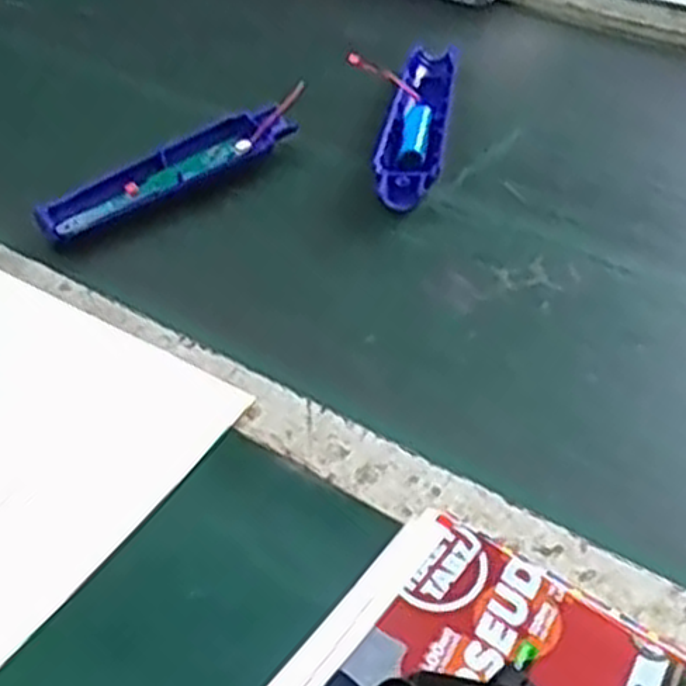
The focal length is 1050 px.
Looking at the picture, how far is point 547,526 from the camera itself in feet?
1.53

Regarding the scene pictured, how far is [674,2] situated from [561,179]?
8.97 inches

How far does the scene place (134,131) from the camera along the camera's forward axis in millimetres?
821

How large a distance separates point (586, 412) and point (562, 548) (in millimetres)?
94

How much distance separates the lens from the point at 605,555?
457 millimetres

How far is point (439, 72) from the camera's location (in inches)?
28.80

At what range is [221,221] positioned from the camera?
63.7 cm

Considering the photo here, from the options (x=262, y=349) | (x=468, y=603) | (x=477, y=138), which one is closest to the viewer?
(x=468, y=603)

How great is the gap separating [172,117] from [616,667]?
0.58 m

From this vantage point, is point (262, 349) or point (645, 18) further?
point (645, 18)

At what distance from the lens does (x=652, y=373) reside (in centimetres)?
53.8

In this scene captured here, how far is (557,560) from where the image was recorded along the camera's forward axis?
0.46 meters

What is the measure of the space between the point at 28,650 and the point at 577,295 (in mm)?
340

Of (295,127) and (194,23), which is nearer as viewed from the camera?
(295,127)

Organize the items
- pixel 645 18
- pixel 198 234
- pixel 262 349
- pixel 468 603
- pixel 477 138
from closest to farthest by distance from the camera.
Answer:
pixel 468 603
pixel 262 349
pixel 198 234
pixel 477 138
pixel 645 18

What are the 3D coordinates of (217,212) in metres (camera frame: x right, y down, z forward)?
(-0.077, -0.079, 0.644)

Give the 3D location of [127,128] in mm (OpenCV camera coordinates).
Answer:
(-169, -167, 820)

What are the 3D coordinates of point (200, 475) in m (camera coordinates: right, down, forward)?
(-0.068, 0.063, 0.493)

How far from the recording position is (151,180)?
2.143ft

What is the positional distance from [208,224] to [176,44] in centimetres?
27.8

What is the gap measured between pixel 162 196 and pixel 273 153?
0.08 meters

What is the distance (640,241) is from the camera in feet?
2.02

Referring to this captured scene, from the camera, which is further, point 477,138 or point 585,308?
point 477,138
